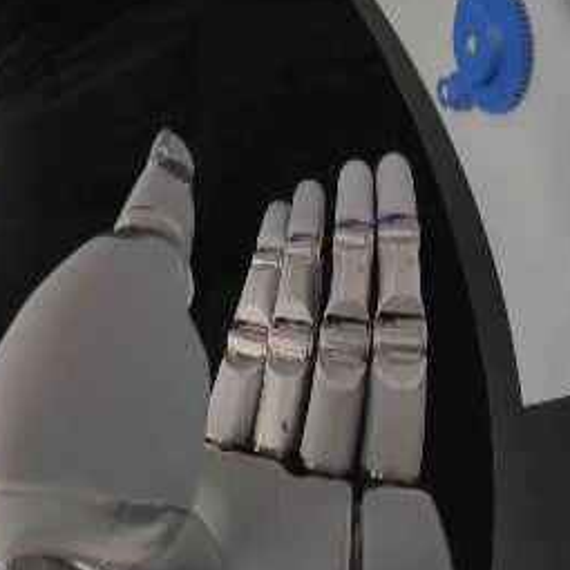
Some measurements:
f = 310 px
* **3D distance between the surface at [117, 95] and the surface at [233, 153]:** 50.7 centimetres
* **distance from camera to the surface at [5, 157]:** 86.3 centimetres
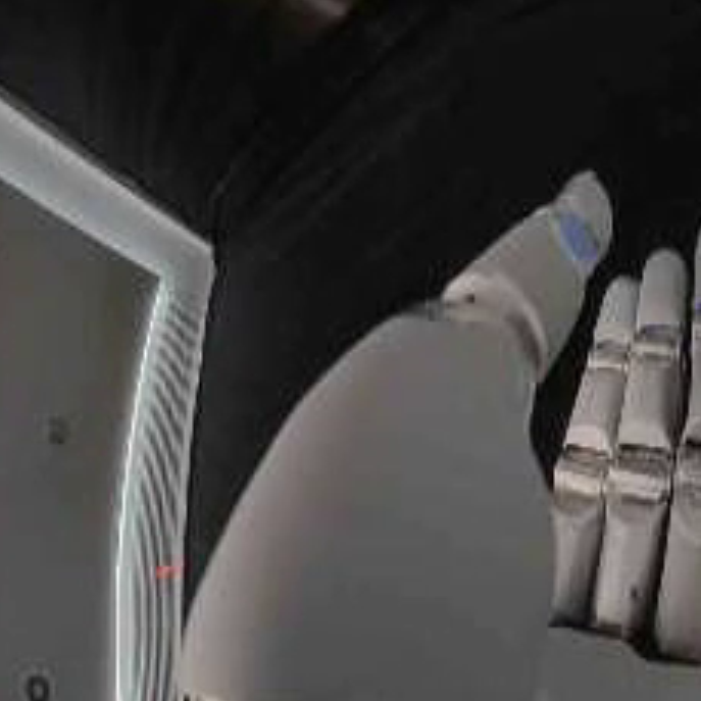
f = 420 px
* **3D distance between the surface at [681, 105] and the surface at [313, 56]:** 114.9 centimetres
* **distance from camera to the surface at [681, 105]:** 51.3 centimetres
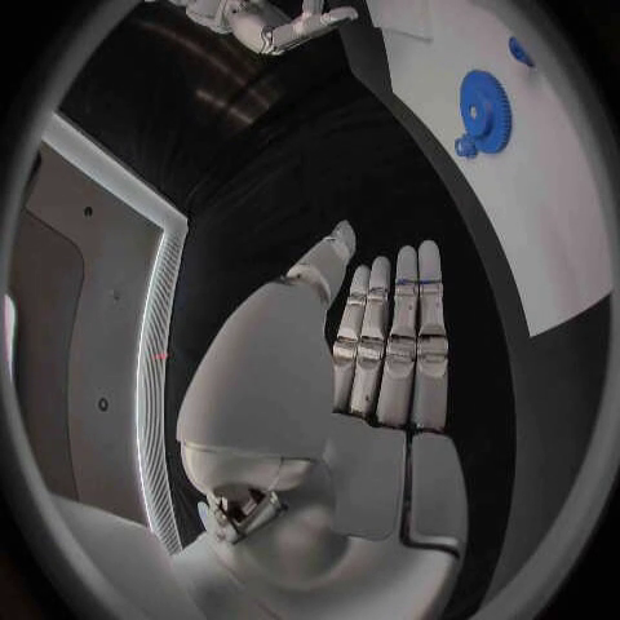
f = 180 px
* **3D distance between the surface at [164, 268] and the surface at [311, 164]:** 138.6 centimetres
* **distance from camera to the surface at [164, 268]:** 119.9 centimetres
